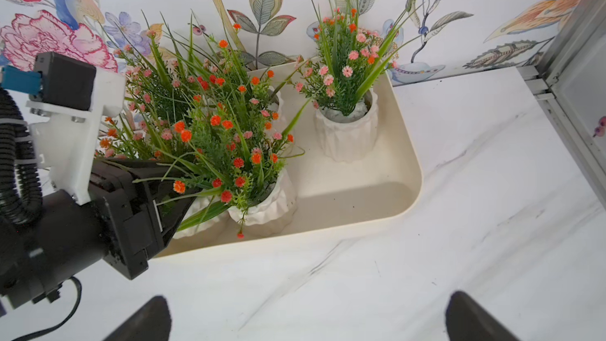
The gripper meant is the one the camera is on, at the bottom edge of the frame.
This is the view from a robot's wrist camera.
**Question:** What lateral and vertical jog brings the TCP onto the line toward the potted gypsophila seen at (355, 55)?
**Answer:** right: 5 cm / up: 5 cm

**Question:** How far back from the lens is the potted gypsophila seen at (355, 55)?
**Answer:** roughly 30 cm

